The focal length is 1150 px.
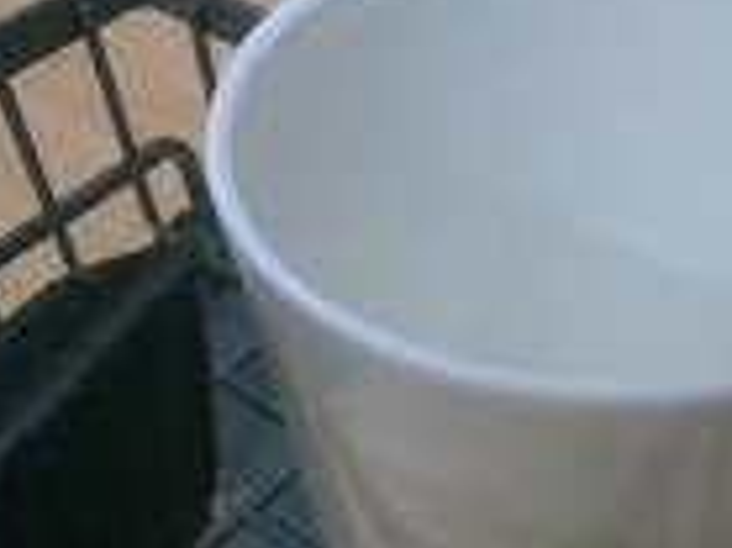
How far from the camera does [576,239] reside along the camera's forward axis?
146mm

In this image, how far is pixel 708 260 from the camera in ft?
0.463

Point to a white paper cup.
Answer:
[624, 366]

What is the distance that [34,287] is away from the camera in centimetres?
31.7

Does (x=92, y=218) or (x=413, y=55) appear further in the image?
(x=92, y=218)

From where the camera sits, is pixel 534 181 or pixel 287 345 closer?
pixel 287 345

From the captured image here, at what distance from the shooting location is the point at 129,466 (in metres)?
0.081

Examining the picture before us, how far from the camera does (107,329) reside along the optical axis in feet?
0.259

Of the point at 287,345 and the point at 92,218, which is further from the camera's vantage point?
the point at 92,218

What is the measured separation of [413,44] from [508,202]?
0.085ft

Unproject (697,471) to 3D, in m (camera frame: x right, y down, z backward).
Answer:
(0.024, 0.014, -0.080)

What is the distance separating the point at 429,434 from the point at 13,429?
3.0 cm

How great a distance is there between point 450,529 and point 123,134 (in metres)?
0.171

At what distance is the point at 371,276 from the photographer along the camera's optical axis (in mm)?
136

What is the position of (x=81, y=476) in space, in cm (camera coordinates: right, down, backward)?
(-1.7, 1.3, -7.5)

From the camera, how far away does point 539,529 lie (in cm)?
8.8

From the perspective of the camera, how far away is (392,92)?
127mm

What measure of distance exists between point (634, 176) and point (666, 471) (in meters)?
0.066
